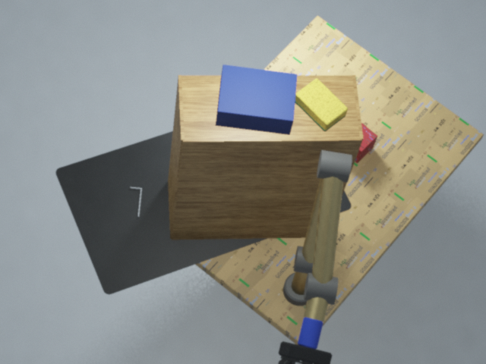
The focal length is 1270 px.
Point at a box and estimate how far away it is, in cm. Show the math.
Pixel: (257, 99)
Edges: (218, 95), (294, 104)
Apparent size = √((294 − 218)² + (104 − 95)²) = 77 px
Physical size ≈ 16.6 cm
Depth = focal length × physical size ÷ apparent size = 1270 × 16.6 ÷ 77 = 273.8 cm
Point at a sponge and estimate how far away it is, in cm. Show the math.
Pixel: (320, 105)
Edges: (303, 88), (338, 121)
Apparent size = √((338 − 303)² + (121 − 88)²) = 48 px
Physical size ≈ 10.8 cm
Depth = focal length × physical size ÷ apparent size = 1270 × 10.8 ÷ 48 = 285.8 cm
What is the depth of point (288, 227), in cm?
320.7
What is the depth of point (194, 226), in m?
3.17
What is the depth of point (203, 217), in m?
3.12
